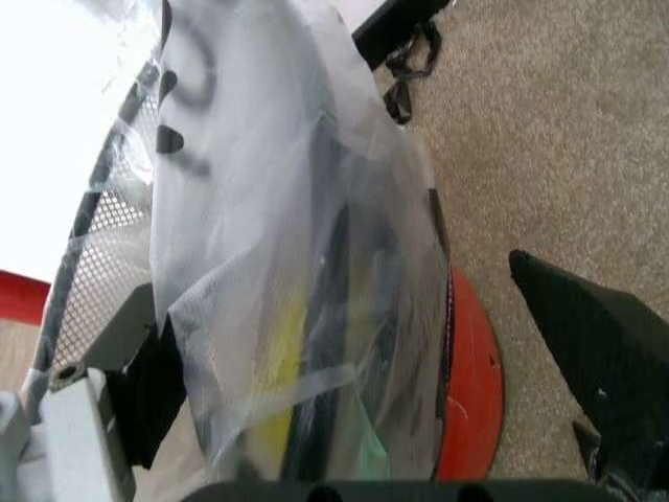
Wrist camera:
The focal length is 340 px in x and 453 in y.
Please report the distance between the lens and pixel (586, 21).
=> 12.0 inches or so.
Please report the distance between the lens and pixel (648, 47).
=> 10.7 inches or so.
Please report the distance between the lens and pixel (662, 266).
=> 9.4 inches or so.
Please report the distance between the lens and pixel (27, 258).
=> 26.1 inches or so.
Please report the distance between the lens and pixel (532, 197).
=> 11.9 inches or so.
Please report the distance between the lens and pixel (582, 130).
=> 11.3 inches or so.
